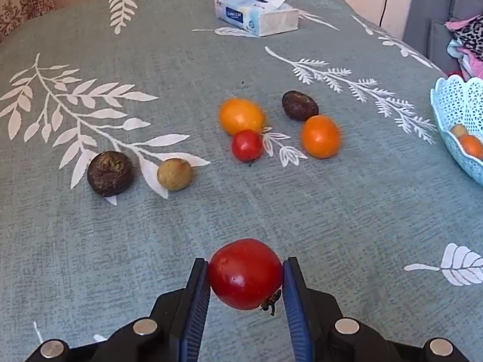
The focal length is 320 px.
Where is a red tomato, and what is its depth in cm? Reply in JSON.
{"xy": [245, 272], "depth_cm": 11.1}
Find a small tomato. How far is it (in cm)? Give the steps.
Pixel: (248, 145)
Opposite edges: (247, 129), (247, 162)
Apparent span = 162 - 129 = 33 px
Physical span: about 2.9 cm
Depth = focal length * physical span / apparent span = 320 * 2.9 / 33 = 28.1 cm
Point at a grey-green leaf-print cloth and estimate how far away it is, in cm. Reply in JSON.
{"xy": [45, 259], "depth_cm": 19.6}
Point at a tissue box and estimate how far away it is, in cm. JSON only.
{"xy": [255, 8], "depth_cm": 44.6}
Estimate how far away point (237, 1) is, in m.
0.474
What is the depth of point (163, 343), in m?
0.074
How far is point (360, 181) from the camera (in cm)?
27.7
